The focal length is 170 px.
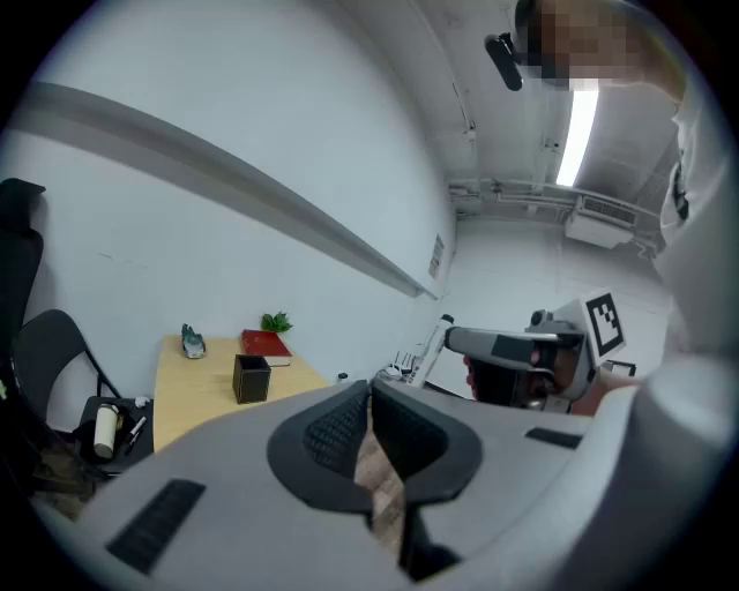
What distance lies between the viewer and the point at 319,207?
80.6cm

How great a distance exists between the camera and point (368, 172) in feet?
3.327

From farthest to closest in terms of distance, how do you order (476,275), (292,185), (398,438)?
(476,275) → (292,185) → (398,438)

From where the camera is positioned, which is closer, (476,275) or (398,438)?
(398,438)

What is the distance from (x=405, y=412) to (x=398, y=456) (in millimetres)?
32

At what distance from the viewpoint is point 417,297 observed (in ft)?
7.797

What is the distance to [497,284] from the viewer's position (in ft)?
7.669

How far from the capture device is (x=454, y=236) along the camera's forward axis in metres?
2.818

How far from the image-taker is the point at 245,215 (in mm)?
677

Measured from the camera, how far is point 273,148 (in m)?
0.548

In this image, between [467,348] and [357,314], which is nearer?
[467,348]

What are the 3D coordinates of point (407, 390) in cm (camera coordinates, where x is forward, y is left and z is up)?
(9.2, -2.1, -5.5)

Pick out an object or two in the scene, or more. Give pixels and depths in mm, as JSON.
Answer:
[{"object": "pen holder", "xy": [251, 378], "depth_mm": 409}]

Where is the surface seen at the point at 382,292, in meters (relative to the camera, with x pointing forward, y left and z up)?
(1.716, -0.121, 0.029)

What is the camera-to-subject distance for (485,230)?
2.621 meters

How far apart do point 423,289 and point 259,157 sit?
7.026 ft

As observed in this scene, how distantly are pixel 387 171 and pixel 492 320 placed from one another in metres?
2.384

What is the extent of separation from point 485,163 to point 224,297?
3006mm
